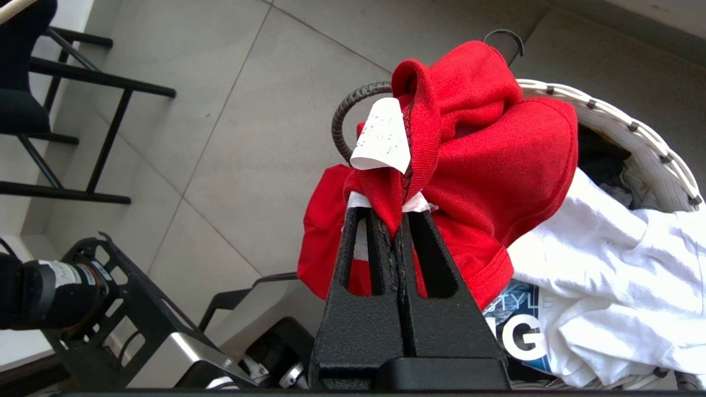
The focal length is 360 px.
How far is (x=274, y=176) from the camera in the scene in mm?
941

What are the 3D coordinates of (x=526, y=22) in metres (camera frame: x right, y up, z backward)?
(0.313, 0.323, -0.661)

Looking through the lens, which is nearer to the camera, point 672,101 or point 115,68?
point 672,101

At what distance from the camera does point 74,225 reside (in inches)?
53.78

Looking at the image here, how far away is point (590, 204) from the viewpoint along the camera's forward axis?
332mm

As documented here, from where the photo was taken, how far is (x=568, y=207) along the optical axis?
1.120 ft

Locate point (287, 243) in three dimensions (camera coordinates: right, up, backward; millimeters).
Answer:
(-176, -116, -927)

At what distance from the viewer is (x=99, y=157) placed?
104.9cm

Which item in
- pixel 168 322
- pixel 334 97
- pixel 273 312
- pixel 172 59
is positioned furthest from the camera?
pixel 172 59

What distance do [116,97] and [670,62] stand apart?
145.6cm

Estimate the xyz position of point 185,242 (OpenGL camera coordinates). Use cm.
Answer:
(-52.7, -13.8, -111.3)

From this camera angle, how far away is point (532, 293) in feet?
1.23

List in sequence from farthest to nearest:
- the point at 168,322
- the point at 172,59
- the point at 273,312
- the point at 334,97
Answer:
1. the point at 172,59
2. the point at 334,97
3. the point at 273,312
4. the point at 168,322

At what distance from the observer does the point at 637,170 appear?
0.36m

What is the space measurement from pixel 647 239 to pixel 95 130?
1.54 metres

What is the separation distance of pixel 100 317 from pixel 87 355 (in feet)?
0.17

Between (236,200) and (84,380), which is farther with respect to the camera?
(236,200)

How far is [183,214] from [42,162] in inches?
17.72

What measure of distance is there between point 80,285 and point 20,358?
40.80 inches

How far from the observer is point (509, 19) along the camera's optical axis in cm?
67.4

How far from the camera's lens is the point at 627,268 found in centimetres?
31.8

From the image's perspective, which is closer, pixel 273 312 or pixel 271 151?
pixel 273 312

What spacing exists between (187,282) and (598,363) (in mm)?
1085
